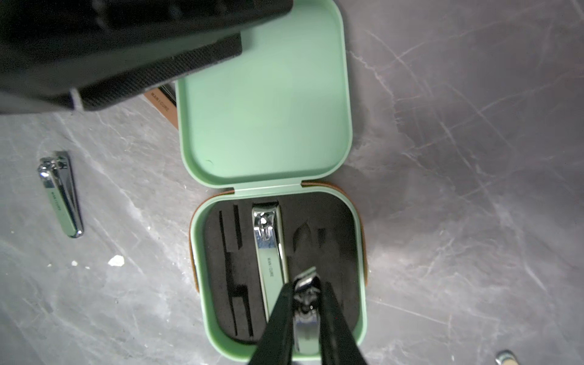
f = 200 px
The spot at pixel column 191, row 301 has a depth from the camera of 0.16 m.
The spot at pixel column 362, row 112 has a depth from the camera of 0.13 m.
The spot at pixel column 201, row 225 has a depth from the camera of 0.13 m.
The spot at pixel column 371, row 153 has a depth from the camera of 0.14 m.
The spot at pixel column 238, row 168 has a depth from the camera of 0.14 m.
